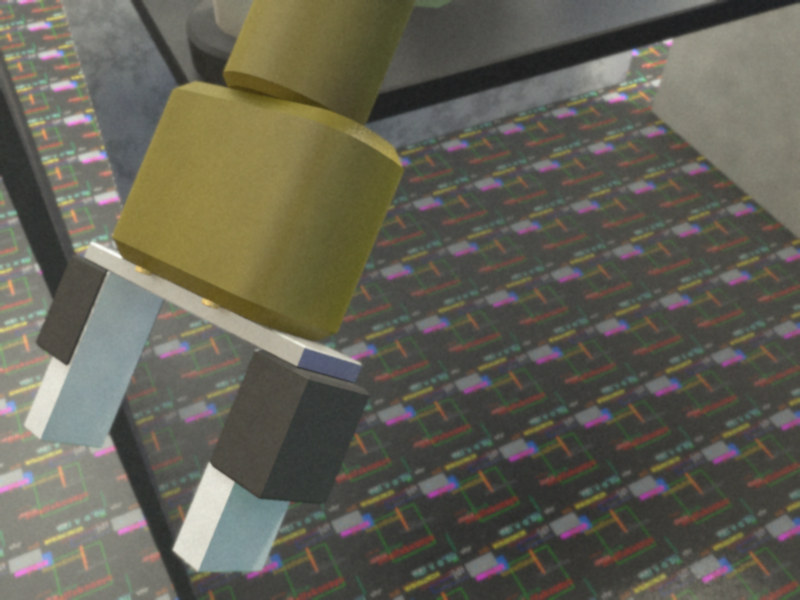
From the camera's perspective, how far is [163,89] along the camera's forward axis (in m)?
1.66

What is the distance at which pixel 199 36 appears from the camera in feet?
2.11

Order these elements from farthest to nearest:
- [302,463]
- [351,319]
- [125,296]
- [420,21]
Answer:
1. [351,319]
2. [420,21]
3. [125,296]
4. [302,463]

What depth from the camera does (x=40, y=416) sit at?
0.883ft

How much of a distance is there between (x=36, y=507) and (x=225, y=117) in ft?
4.41

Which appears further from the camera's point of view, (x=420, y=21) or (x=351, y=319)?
(x=351, y=319)

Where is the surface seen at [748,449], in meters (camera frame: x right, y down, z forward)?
(0.628, 0.269, 1.513)

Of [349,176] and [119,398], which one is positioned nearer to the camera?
[349,176]

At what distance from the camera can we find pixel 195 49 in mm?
646

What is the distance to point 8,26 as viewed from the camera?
2387 mm

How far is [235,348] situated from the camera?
5.363 ft

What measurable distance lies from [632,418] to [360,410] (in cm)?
140.9

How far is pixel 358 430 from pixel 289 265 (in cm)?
132.2

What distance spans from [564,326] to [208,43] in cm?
118.8

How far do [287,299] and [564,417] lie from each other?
4.550 feet

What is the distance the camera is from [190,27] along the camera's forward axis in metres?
0.65

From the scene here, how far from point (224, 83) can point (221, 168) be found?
44.0 cm

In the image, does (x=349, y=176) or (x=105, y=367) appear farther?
(x=105, y=367)

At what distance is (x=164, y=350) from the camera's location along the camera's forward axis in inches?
64.04

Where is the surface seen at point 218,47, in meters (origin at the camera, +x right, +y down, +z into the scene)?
(-0.137, -0.190, 0.633)

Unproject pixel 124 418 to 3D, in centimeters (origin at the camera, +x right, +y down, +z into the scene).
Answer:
(-25.4, 10.9, 77.5)

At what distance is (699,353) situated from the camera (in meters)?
1.66

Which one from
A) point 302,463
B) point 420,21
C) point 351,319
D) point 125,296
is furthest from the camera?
point 351,319
